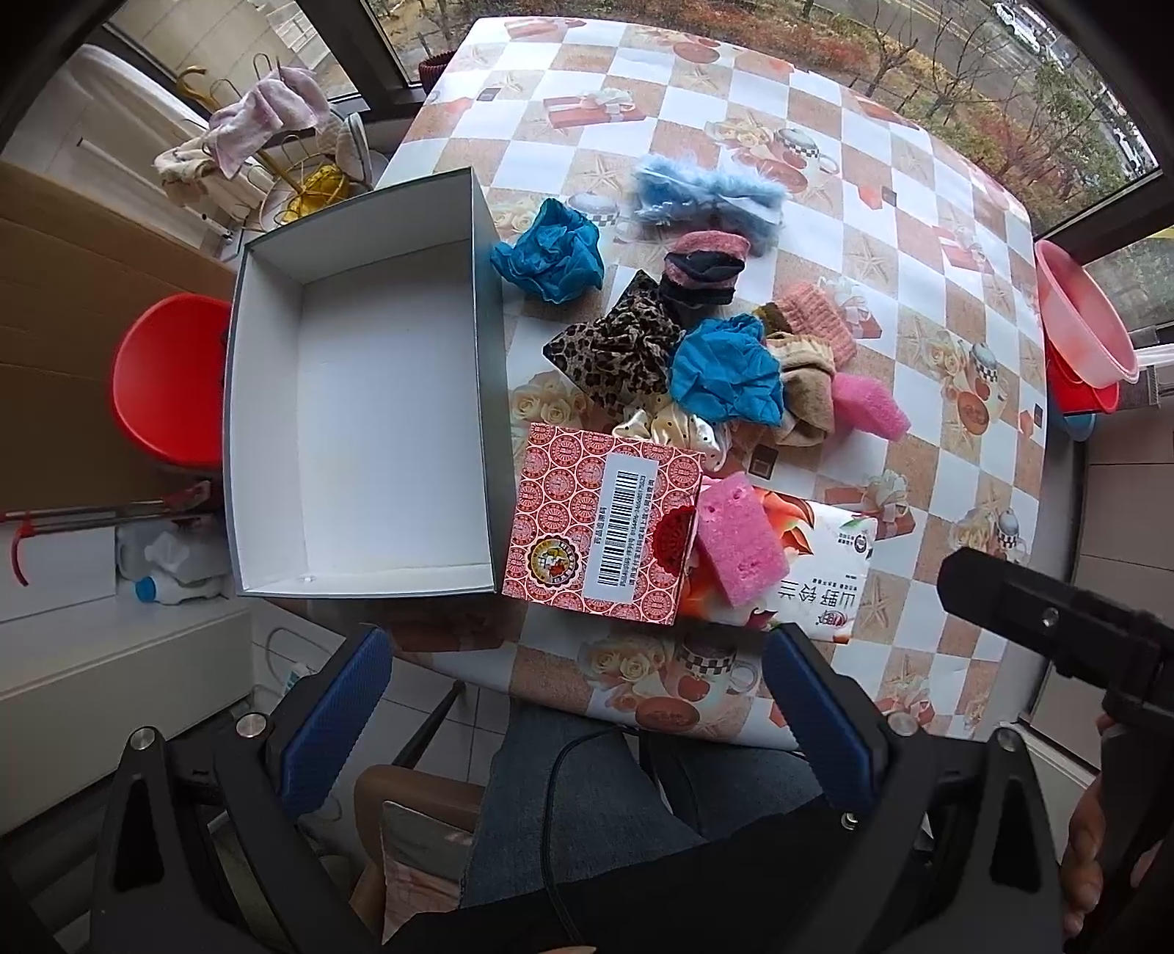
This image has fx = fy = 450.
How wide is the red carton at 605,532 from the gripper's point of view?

7.6 centimetres

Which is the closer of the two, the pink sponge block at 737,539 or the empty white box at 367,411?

the pink sponge block

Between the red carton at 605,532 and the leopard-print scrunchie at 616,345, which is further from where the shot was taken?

the leopard-print scrunchie

